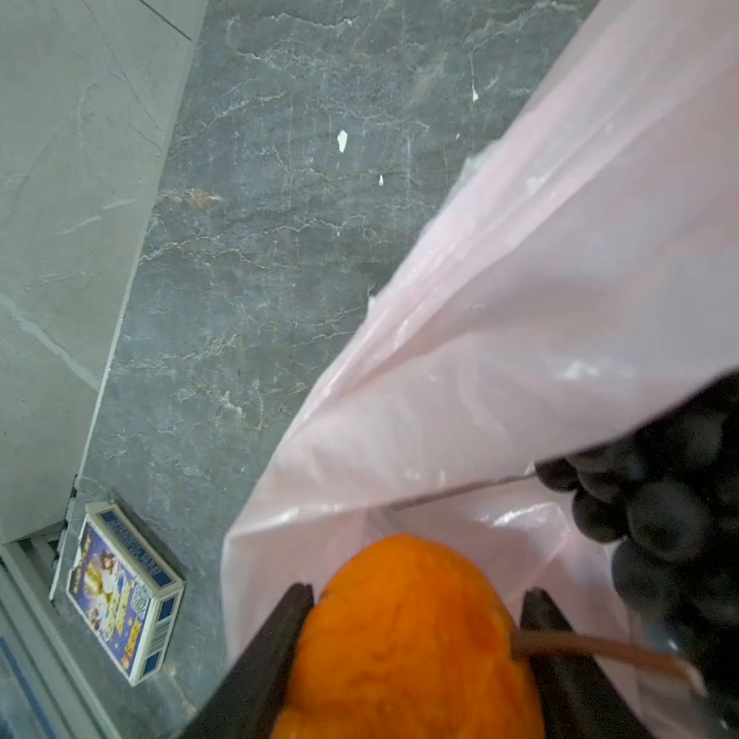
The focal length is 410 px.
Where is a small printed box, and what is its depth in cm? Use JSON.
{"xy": [125, 589], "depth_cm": 25.2}
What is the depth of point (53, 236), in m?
0.32
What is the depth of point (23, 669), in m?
0.35
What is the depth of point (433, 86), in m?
0.19
